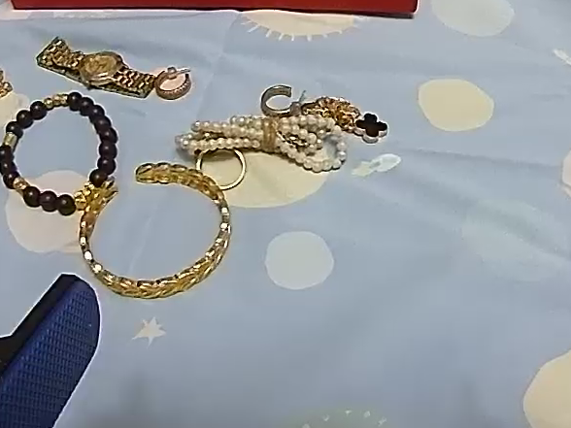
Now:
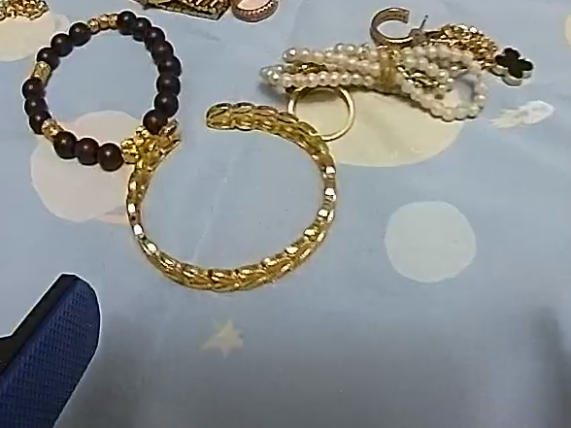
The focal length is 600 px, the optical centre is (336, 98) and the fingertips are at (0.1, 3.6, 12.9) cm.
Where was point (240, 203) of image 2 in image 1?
[161, 236]
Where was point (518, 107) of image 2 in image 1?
[372, 159]
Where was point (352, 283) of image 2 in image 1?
[241, 290]
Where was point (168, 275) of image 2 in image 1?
[110, 287]
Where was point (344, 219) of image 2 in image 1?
[235, 246]
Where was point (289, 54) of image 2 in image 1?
[196, 125]
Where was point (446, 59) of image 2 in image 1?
[313, 125]
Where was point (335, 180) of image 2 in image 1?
[230, 217]
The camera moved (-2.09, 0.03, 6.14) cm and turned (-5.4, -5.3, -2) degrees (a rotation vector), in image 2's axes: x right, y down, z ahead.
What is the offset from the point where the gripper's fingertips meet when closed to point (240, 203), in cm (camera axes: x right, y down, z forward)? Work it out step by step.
In image 1: (161, 236)
Lens distortion: too large to triangulate
Estimated depth: about 16.3 cm
Right of the camera = (x - centre x) * depth / focal length = (240 - 336) * 16.3 / 600 = -2.6 cm
Down from the camera = (y - centre y) * depth / focal length = (203 - 98) * 16.3 / 600 = 2.9 cm
From the fingertips = (right, down, depth) - fingertips = (-2.6, 2.9, 16.3) - (0.1, 3.6, 12.9) = (-2.7, -0.7, 3.4) cm
Between the fingers? no
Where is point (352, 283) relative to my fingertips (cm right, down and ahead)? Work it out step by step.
In image 1: (241, 290)
Lens distortion: too large to triangulate
Estimated depth: about 14.7 cm
Right of the camera: about 0.4 cm
Down from the camera: about 4.7 cm
From the fingertips = (right, down, depth) - fingertips = (0.4, 4.7, 14.7) - (0.1, 3.6, 12.9) = (0.3, 1.1, 1.8) cm
Between the fingers? maybe
